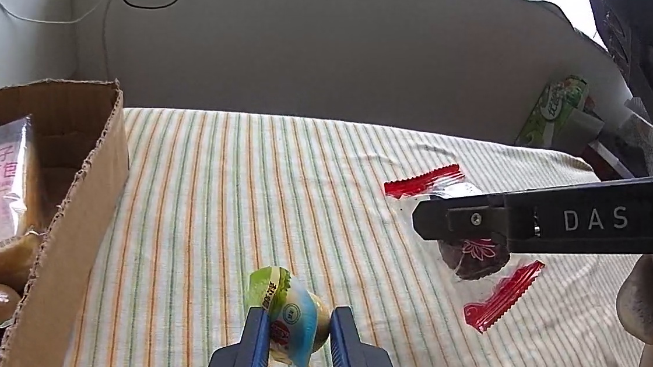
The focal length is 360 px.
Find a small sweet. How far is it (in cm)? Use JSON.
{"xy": [298, 315], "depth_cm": 11.6}
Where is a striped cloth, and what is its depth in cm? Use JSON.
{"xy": [224, 197], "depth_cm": 22.5}
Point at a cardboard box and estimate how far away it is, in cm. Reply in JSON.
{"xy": [78, 117], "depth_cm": 19.3}
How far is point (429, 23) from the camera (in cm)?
60.4
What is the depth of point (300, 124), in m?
0.301
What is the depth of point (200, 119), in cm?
28.0
